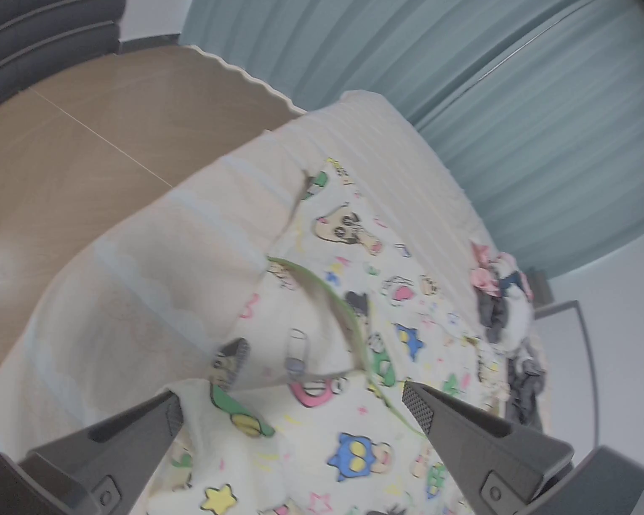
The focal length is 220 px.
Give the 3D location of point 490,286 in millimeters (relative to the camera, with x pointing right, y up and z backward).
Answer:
(451, -66, -501)

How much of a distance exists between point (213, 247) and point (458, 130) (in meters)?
1.447

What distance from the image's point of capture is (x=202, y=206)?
0.166 m

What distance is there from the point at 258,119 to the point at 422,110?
2.918 ft

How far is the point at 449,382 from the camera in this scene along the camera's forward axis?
245mm

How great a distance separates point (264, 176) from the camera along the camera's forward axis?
22.4 centimetres

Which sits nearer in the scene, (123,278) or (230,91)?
(123,278)

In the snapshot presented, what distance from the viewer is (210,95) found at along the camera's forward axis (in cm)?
89.0

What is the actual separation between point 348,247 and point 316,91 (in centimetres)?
142.5

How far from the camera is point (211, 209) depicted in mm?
169

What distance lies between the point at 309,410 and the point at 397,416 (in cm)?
9.6

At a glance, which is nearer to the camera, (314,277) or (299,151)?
(314,277)

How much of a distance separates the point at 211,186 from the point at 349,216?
12.9 centimetres

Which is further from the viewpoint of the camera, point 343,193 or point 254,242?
point 343,193

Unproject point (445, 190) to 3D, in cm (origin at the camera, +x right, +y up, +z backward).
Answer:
(44.2, 24.3, -72.3)

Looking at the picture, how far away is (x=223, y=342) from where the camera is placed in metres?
0.126

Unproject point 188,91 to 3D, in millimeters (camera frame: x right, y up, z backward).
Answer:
(-628, 847, -821)

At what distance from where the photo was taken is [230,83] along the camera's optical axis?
1043 mm

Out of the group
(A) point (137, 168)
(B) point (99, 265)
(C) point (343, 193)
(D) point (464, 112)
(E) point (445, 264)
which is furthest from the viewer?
(D) point (464, 112)

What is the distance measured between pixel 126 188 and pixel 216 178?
0.580 metres

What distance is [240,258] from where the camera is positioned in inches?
6.41

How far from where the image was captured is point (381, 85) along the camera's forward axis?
1041 millimetres

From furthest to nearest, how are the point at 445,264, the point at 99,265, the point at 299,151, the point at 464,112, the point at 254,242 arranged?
the point at 464,112, the point at 445,264, the point at 299,151, the point at 254,242, the point at 99,265
